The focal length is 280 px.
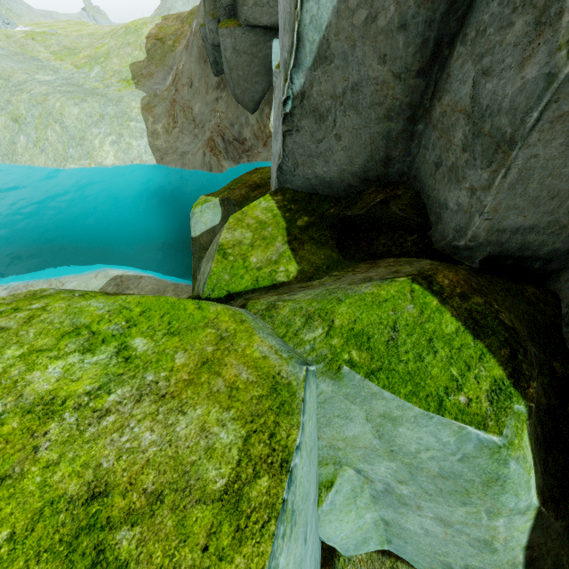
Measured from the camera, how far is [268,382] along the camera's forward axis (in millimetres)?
1732

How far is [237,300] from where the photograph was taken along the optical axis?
442 cm

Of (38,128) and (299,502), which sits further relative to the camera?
(38,128)

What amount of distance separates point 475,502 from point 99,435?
2.71 metres

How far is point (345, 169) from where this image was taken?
5266mm

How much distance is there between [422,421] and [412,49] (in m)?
4.35

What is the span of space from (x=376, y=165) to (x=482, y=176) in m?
1.92

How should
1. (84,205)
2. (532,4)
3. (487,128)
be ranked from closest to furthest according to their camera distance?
(532,4)
(487,128)
(84,205)

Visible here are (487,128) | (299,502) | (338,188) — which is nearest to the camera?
(299,502)

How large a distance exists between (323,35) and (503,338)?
4350mm

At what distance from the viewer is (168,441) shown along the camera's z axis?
1.40m

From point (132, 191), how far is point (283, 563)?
2679 cm

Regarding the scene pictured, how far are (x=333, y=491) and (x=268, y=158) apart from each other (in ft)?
79.4

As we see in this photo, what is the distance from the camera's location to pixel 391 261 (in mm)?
4250

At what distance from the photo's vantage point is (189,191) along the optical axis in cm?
2342

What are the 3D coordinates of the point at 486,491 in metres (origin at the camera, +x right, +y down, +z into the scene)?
(1.52, 1.56, 2.14)

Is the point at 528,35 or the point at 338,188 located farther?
the point at 338,188

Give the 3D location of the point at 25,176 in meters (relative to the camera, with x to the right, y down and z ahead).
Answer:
(-21.62, -9.01, 23.73)

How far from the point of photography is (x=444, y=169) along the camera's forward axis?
3.94 m

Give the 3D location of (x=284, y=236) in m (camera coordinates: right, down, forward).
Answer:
(-0.01, -0.90, 5.39)

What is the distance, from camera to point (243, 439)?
1.42 m

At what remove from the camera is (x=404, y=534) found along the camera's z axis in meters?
2.71
